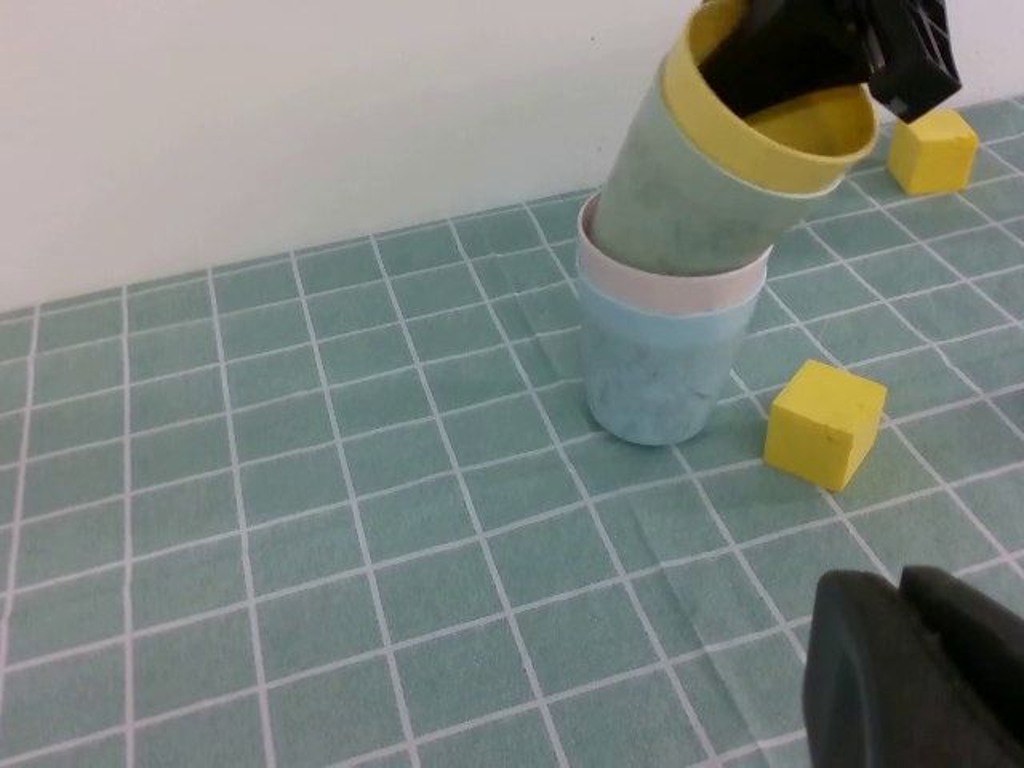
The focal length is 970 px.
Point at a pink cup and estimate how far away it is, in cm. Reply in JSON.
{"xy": [664, 288], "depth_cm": 37.6}
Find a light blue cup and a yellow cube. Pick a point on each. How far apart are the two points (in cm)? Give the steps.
Light blue cup: pixel (655, 386), depth ≈ 41.5 cm
Yellow cube: pixel (824, 420), depth ≈ 40.2 cm
Offset across the image ≈ 6.9 cm
Depth offset = 41.5 − 40.2 = 1.3 cm
Distance = √(offset across the image² + depth offset²) = √(6.9² + 1.3²) = 7.0 cm
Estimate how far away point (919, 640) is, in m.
0.094
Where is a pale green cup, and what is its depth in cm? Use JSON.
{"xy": [672, 192], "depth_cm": 34.1}
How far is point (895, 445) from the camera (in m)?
0.440
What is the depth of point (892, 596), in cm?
10.4
